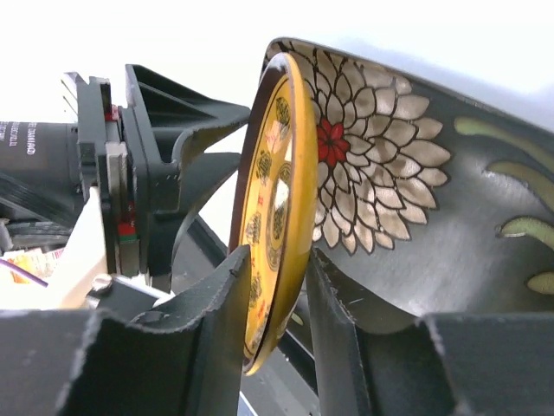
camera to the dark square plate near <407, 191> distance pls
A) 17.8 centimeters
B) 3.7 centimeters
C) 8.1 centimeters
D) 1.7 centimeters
A

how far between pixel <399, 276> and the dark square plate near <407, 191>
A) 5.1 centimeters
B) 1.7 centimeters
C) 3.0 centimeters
A

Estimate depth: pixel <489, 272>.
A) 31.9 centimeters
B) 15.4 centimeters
B

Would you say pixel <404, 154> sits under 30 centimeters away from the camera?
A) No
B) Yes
B

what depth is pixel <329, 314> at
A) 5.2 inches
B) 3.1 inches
B

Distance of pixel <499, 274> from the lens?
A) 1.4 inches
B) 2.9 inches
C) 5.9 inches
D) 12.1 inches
C

